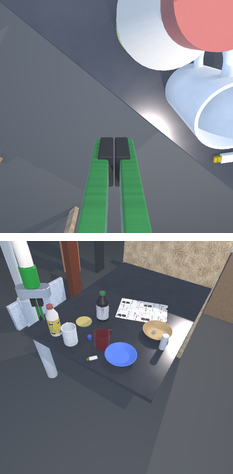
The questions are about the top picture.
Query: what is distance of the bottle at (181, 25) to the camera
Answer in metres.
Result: 0.042 metres
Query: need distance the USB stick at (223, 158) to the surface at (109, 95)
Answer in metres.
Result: 0.838 metres
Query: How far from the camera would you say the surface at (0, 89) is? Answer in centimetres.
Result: 102.2 centimetres
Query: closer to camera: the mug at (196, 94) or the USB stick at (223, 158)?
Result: the mug
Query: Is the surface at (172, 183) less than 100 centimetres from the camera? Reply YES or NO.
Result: NO
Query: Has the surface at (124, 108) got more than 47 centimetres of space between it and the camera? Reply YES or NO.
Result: YES
